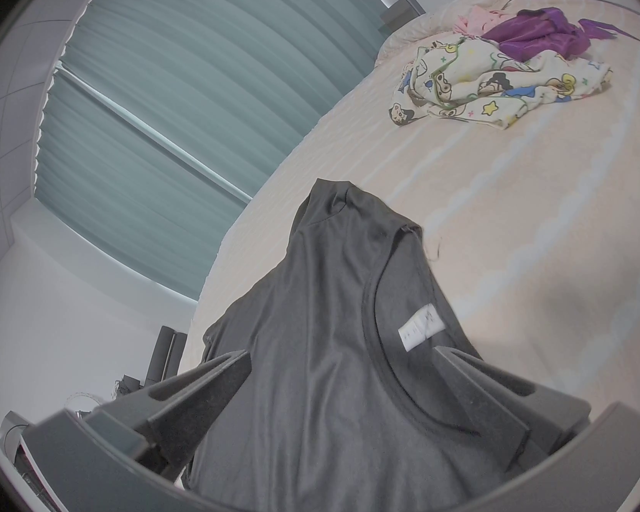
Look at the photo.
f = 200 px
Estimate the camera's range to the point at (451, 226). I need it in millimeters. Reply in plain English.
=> Measured from the camera, the point at (451, 226) is 146 mm away.
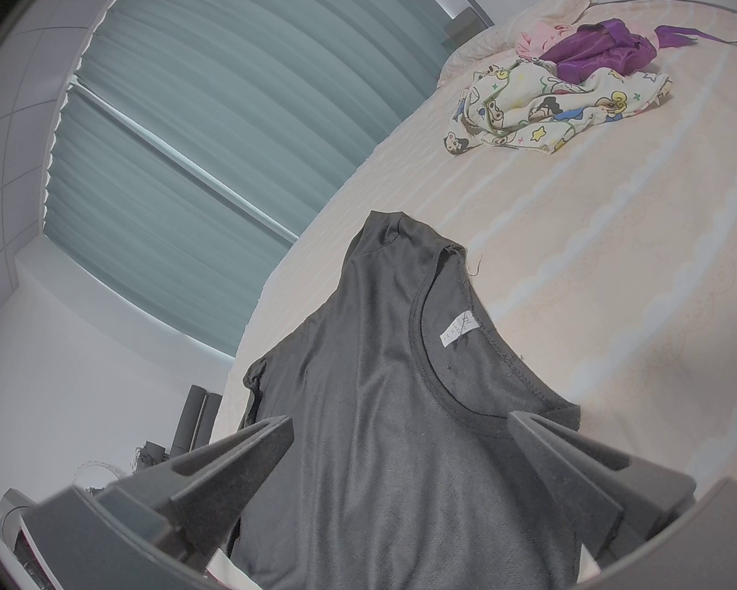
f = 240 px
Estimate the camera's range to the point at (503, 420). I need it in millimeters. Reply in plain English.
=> Measured from the camera, the point at (503, 420) is 114 mm away.
